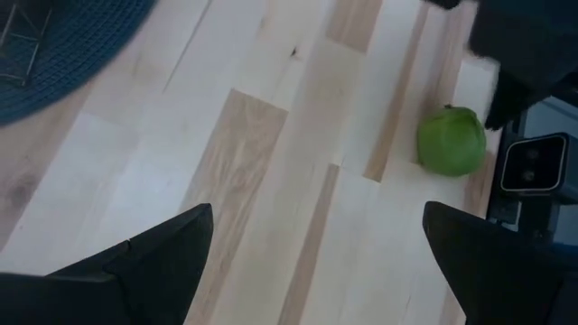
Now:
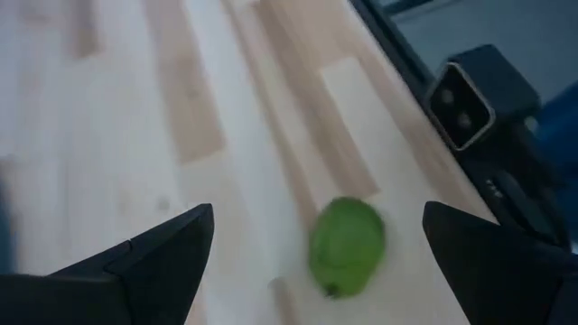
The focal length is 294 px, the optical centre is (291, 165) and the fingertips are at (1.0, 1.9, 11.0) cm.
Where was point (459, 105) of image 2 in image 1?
[533, 166]
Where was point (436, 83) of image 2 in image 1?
[528, 141]
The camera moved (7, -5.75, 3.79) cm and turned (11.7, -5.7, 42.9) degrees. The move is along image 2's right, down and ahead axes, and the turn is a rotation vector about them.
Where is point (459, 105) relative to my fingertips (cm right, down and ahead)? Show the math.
Match in image 1: (533, 166)
Lens distortion: small
Without the rotation = (533, 166) rotated by (-11.7, 5.7, -42.9) degrees = (525, 39)
Shift in x = 525 - 459 = 66 px
Pixels from centre = 525 - 291 = 234 px
Depth = (focal length × move right - pixels from centre × move ahead) / shift = (294 × 7 - 234 × 3.79) / 66 = (2058 - 886.86) / 66 = 1171.14 / 66 = 17.7 cm
Right of the camera = (x - centre x) × depth / focal length = (459 - 291) × 17.7 / 294 = 10.1 cm
Down from the camera = (y - centre y) × depth / focal length = (105 - 165) × 17.7 / 294 = -3.6 cm
Offset = (right, down, depth) - fingertips = (10.1, -3.6, 17.7) - (1.0, 1.9, 11.0) = (9.1, -5.5, 6.7) cm
Between the fingers? no
